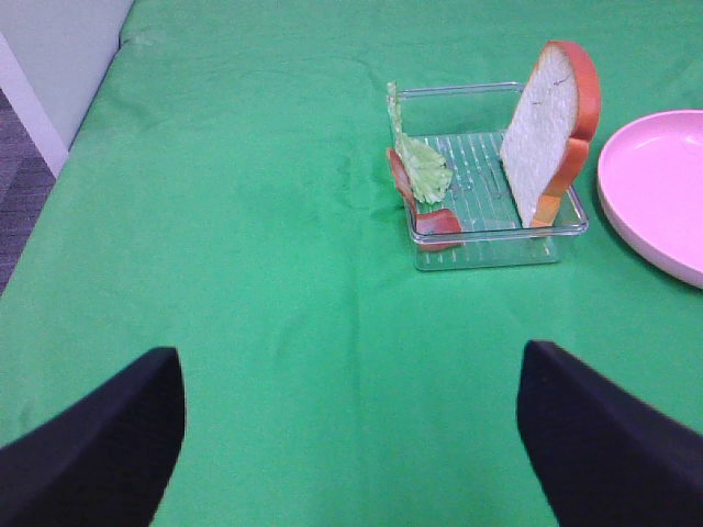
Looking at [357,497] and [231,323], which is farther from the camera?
[231,323]

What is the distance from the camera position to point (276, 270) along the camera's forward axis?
0.45 meters

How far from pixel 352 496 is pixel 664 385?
224mm

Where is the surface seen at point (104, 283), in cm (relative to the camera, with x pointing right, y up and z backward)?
(-20.0, -3.6, -44.6)

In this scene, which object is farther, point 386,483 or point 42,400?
point 42,400

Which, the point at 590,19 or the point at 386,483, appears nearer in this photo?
the point at 386,483

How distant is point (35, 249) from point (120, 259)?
7.8cm

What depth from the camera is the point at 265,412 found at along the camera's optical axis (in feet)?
1.22

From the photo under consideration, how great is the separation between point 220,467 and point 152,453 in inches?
10.64

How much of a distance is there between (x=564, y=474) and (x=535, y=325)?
1.060 feet

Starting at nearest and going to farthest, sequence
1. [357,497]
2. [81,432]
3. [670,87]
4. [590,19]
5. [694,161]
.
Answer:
[81,432] → [357,497] → [694,161] → [670,87] → [590,19]

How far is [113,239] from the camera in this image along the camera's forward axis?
0.48m

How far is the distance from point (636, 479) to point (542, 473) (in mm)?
36

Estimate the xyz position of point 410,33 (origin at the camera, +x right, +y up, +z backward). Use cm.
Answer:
(7.7, 26.0, -68.6)

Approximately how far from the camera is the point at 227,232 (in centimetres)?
47.8

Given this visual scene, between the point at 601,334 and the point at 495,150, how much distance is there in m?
0.21

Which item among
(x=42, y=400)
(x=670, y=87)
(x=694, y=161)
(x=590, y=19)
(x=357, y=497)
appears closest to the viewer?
(x=357, y=497)

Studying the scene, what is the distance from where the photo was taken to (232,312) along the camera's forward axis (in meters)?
0.42

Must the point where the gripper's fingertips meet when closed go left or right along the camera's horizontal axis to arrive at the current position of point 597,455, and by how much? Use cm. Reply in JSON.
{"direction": "right", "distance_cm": 4.0}

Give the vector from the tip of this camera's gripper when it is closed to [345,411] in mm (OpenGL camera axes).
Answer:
(-3, -85, -248)

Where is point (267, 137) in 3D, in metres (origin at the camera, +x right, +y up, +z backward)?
(-0.085, 0.105, -0.562)

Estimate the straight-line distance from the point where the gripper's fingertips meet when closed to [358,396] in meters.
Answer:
0.27

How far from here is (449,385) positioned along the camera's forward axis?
378 mm

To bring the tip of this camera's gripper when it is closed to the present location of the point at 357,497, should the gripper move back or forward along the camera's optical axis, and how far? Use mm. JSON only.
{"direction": "forward", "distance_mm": 213}

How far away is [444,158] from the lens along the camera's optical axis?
1.727 feet

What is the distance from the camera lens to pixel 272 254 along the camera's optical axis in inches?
18.15

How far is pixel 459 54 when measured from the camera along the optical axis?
2.133ft
